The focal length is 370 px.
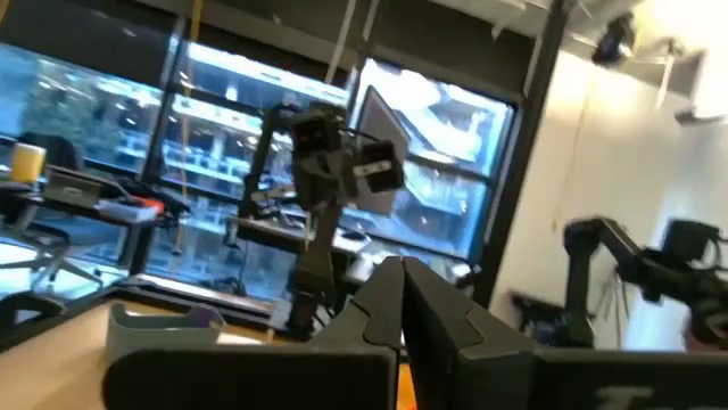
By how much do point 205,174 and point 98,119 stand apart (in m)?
1.02

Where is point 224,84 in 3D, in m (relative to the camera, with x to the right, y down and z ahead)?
(-1.300, -1.125, 3.330)

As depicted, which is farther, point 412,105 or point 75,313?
point 412,105

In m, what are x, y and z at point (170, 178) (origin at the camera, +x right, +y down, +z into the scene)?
(-1.807, -0.278, 3.346)

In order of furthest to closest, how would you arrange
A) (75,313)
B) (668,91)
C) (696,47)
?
(668,91) → (696,47) → (75,313)

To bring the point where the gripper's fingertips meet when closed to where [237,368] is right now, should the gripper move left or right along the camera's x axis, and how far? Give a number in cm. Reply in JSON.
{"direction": "left", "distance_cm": 2.2}

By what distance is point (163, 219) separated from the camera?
83.25 inches

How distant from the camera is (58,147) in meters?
2.59

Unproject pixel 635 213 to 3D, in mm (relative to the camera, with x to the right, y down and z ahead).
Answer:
(2415, 44, 3287)

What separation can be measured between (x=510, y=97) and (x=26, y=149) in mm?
3668

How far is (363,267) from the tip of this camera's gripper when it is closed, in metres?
1.22

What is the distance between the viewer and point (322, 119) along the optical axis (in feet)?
1.56

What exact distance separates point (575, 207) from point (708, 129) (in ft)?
4.02

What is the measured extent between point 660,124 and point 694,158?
39.9 centimetres

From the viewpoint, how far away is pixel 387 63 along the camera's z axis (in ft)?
11.35

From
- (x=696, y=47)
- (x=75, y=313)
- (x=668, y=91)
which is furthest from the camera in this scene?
(x=668, y=91)

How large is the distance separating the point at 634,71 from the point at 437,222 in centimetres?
219.7

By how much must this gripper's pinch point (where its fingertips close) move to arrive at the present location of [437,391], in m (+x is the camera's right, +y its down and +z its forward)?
(0.003, 0.015, -0.041)

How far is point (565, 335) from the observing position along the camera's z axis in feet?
2.67

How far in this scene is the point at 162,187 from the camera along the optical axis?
10.960 ft

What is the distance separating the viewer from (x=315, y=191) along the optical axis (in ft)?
1.47

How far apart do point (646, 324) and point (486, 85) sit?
254.9cm

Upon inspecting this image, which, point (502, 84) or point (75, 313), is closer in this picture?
point (75, 313)

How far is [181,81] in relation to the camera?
3.25m

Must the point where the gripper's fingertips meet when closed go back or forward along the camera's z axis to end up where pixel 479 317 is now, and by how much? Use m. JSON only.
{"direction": "back", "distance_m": 0.042}

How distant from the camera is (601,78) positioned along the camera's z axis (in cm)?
319.6
